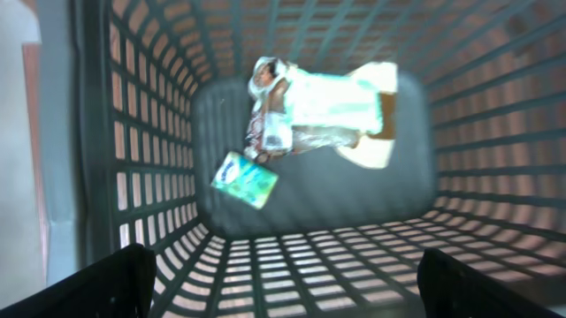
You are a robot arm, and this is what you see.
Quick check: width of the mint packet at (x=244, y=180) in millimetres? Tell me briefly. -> I'd say 50 mm.
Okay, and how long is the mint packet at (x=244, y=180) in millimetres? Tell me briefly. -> close to 74 mm
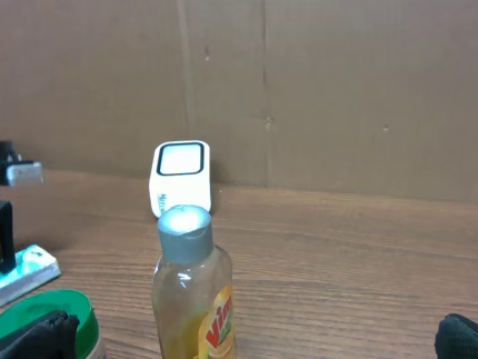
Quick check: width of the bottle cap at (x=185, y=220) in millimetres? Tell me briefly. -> I'd say 29 mm.
